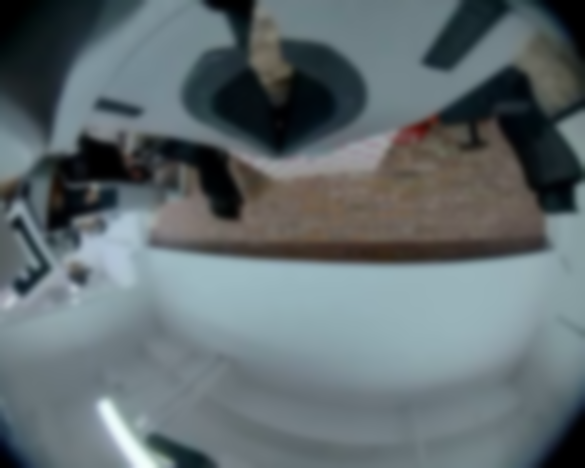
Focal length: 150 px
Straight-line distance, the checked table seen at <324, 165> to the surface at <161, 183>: 2.41 m.
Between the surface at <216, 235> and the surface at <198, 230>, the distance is 0.31 m.
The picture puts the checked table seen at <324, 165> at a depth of 0.96 m.
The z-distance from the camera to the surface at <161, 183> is 1.82 m.
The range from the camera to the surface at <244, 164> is 1.36 m.
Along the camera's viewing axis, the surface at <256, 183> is 1.34 m out.
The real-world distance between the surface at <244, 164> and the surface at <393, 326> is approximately 1.90 m.
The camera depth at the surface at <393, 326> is 0.96 m.
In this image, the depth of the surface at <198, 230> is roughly 1.62 m.
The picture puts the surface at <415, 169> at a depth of 0.95 m.
